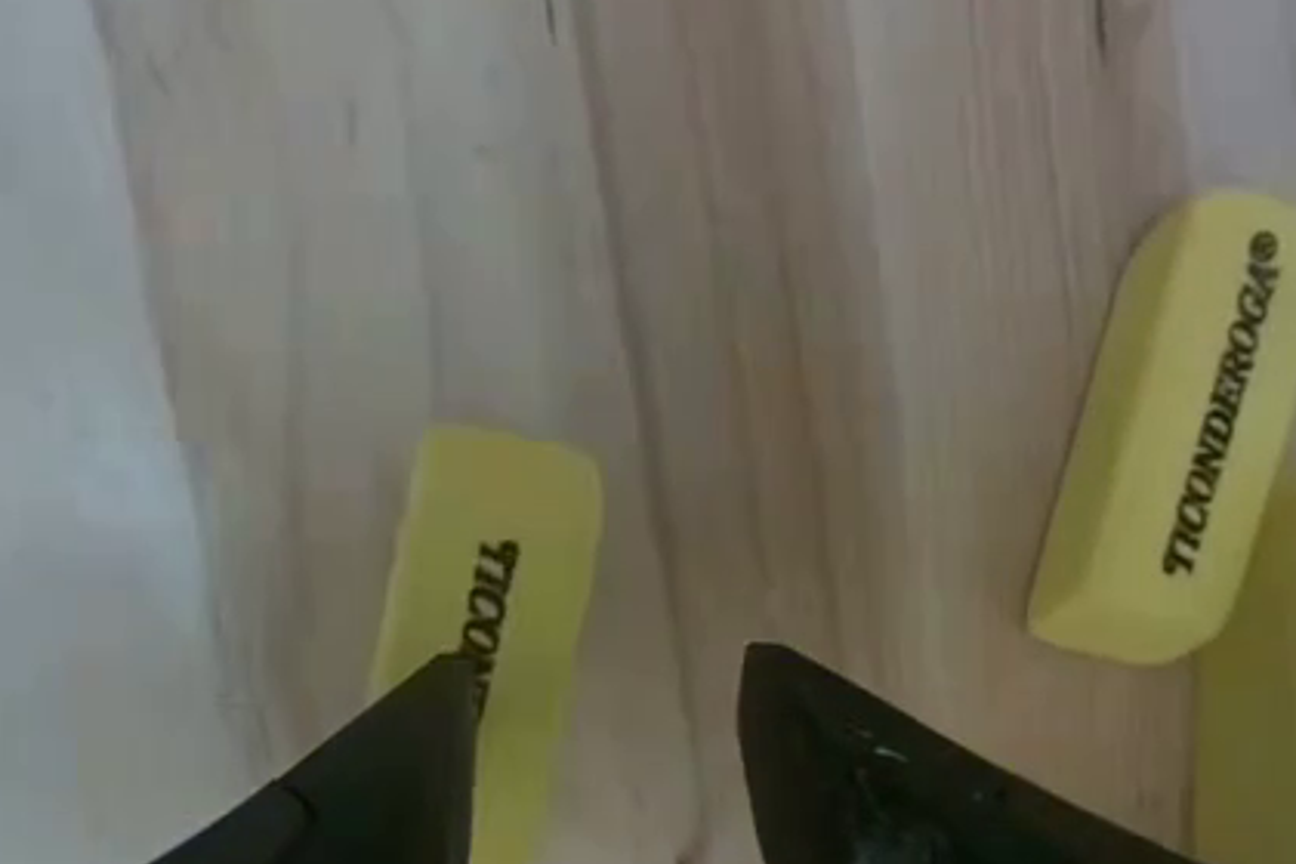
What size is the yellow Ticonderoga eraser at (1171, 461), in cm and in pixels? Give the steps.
True span ≈ 6.1 cm
Opposite edges: (1110, 655), (1255, 196)
Span in the image = √((1255 - 1110)² + (655 - 196)²) = 481 px
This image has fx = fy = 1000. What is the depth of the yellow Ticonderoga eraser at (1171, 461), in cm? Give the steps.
Depth = focal length × true span / span in the image = 1000 × 6.1 / 481 = 12.7 cm
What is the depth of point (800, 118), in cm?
12.3
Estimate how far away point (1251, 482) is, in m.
0.125
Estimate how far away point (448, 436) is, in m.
0.120
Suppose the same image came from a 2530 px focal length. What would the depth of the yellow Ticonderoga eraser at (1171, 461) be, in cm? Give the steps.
Depth = focal length × true span / span in the image = 2530 × 6.1 / 481 = 32.1 cm
